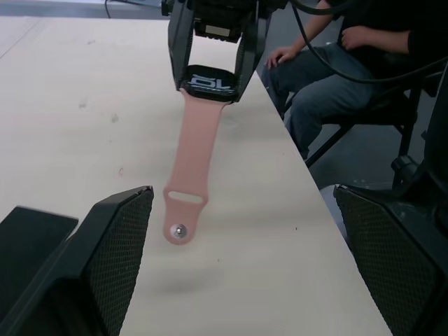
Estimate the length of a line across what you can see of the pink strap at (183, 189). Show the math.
Real span ≈ 10.9 cm
Endpoints: (172, 243), (204, 99)
Span in pixels = √((204 - 172)² + (243 - 99)²) = 148 px
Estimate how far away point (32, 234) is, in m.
0.207
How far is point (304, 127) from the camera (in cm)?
97.3
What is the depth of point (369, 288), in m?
0.081
